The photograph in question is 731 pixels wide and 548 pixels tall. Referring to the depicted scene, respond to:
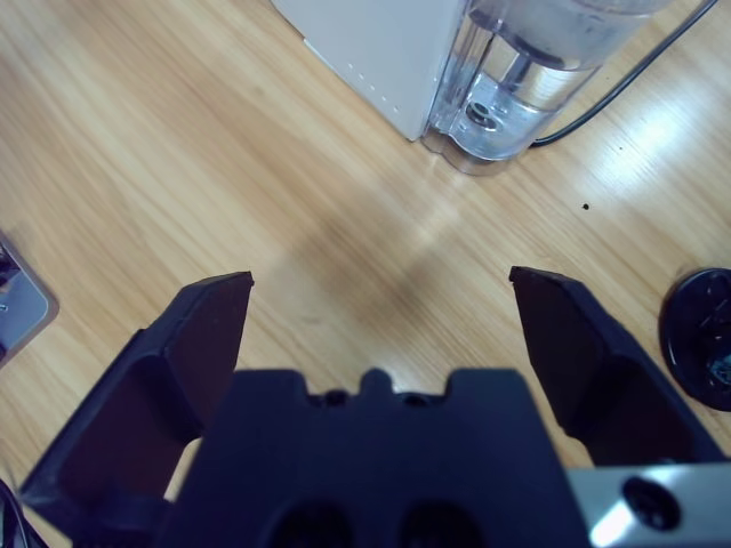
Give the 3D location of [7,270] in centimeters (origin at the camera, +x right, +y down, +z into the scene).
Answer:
(-24.9, -1.3, 22.2)

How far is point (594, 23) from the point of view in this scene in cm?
13.1

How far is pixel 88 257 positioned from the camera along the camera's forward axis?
9.32 inches

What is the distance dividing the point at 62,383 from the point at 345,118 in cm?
27.7

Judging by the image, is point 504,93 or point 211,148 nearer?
point 504,93

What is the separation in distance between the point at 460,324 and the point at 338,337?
0.294 ft

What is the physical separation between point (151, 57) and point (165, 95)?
37mm

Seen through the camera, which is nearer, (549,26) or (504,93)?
(549,26)

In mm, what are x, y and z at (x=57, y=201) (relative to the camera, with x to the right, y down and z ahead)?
(-230, -64, 241)

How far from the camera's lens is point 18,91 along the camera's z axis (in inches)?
9.90

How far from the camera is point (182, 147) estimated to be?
25.4 centimetres

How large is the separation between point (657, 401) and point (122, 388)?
0.340ft

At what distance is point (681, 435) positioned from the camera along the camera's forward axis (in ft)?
0.20

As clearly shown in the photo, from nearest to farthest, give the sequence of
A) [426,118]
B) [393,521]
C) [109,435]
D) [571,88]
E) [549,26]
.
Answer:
[393,521], [109,435], [549,26], [571,88], [426,118]

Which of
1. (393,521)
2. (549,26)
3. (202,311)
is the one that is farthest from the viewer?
(549,26)

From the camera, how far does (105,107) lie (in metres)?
0.25

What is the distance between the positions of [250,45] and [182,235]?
16.5 cm

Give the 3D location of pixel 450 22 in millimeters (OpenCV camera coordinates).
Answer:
(36, -128, 161)

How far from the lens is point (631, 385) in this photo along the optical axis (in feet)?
0.23

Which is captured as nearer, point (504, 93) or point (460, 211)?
point (504, 93)

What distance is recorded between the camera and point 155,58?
0.26 m

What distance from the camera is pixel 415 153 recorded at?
26.7 centimetres

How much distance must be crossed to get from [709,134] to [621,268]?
0.16 m
